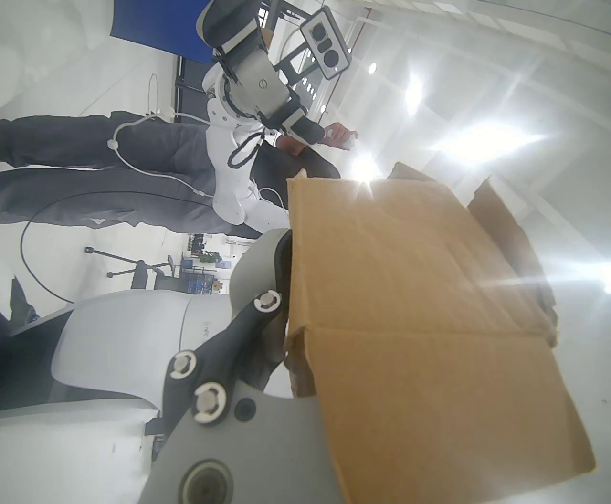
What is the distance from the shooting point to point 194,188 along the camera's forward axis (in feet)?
2.527

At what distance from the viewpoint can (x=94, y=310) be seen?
38.4 centimetres

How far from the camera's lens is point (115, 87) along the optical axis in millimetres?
1693

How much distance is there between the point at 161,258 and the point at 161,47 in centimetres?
379.4

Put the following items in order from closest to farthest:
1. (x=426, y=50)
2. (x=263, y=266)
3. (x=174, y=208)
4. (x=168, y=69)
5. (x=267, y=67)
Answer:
1. (x=263, y=266)
2. (x=267, y=67)
3. (x=174, y=208)
4. (x=168, y=69)
5. (x=426, y=50)

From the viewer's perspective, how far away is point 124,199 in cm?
70.0

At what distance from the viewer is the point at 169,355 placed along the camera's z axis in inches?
14.04

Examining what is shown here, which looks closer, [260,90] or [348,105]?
[260,90]

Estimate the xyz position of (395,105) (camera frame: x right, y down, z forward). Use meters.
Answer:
(2.298, -3.405, 5.185)

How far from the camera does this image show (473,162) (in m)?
4.294

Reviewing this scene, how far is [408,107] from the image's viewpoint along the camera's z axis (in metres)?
4.969

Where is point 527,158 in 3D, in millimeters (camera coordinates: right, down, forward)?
(3973, -1615, 3647)

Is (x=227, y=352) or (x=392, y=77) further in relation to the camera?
(x=392, y=77)

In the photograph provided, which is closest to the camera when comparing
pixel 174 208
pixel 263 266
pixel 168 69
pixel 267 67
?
pixel 263 266

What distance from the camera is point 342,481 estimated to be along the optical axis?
43 mm

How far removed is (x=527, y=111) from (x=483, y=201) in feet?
18.900

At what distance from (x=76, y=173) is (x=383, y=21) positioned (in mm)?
7659

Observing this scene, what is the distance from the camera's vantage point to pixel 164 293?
1.400 ft

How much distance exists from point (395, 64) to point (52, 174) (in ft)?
22.614

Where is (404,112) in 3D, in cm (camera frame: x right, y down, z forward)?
(243.7, -315.8, 505.9)

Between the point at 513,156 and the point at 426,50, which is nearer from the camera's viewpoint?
the point at 513,156

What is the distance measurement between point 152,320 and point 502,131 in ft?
19.038

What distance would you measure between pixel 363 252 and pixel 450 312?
0.106 feet
